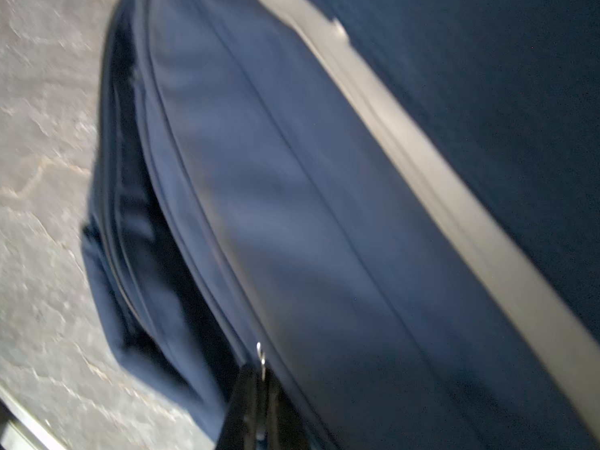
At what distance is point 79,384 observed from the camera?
18.3cm

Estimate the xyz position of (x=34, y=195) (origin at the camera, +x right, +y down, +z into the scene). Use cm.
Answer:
(-20.5, -2.1, 18.3)

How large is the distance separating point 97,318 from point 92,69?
0.169 meters

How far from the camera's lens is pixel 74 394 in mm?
184

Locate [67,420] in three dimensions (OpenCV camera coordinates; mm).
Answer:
(-177, 140, 185)

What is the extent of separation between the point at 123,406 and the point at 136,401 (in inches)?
0.48

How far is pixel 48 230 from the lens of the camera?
0.183 m

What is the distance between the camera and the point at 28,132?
0.599 ft

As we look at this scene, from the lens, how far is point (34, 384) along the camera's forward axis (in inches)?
7.40

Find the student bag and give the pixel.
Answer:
(310, 232)

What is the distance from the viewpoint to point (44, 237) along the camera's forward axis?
0.183 meters

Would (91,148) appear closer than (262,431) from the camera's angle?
No

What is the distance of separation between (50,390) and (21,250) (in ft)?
0.345

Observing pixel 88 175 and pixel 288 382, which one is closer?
pixel 288 382

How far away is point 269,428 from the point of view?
0.065 meters

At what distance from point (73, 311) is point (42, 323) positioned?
0.110 ft

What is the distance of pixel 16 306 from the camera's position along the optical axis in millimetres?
188
